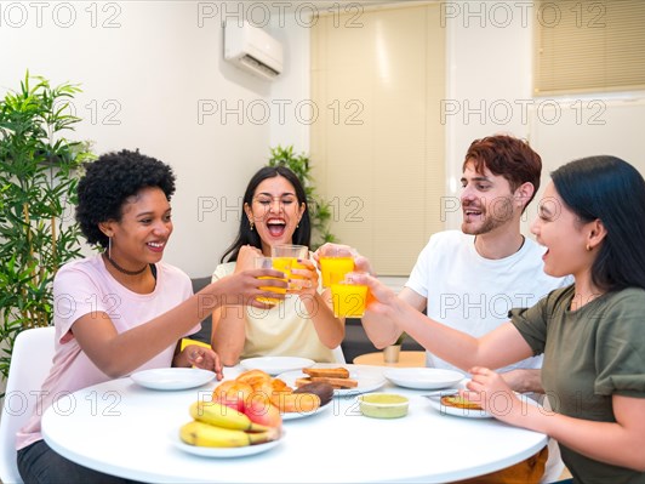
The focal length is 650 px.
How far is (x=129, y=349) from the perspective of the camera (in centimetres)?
169

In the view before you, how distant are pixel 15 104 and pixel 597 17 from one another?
438 centimetres

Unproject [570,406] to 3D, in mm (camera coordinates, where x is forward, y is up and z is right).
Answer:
(1398, -355, 533)

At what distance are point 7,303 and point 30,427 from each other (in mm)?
1335

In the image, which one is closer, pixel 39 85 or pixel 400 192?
pixel 39 85

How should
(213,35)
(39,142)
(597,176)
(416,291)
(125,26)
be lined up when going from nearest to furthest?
(597,176) → (416,291) → (39,142) → (125,26) → (213,35)

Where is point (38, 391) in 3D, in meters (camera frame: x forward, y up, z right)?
(1.90, -0.44, -0.84)

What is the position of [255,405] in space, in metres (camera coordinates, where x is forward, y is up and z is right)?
(1.25, -0.32, -0.13)

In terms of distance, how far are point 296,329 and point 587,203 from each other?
1.29 m

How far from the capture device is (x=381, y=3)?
579 cm

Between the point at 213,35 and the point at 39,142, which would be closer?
the point at 39,142

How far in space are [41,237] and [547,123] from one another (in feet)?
13.0

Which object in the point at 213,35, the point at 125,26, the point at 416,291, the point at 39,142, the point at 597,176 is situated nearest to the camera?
the point at 597,176

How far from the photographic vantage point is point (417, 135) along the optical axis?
5739 mm

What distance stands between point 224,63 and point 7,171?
2.64 metres

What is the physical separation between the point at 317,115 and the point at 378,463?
5.22 metres

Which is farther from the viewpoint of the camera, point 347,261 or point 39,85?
point 39,85

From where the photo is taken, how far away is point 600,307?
54.6 inches

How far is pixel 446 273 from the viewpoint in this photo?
7.30 feet

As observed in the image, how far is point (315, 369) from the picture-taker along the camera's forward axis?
1.76 meters

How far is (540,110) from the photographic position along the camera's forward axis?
5275 mm

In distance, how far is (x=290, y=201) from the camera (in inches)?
102

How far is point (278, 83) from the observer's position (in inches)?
241
